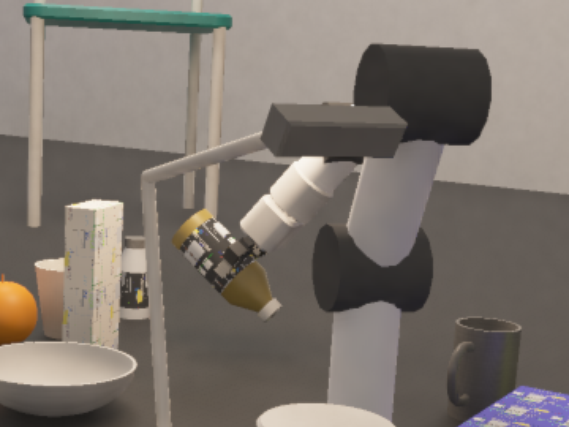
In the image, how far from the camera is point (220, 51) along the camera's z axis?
2285 millimetres

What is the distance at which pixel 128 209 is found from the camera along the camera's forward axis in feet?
8.588

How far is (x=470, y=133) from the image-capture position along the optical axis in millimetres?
785

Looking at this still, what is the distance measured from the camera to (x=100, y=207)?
1.217 meters

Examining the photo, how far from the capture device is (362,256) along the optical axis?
2.762 feet

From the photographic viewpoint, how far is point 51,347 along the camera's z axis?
1137 millimetres

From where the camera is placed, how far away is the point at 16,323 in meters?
1.247
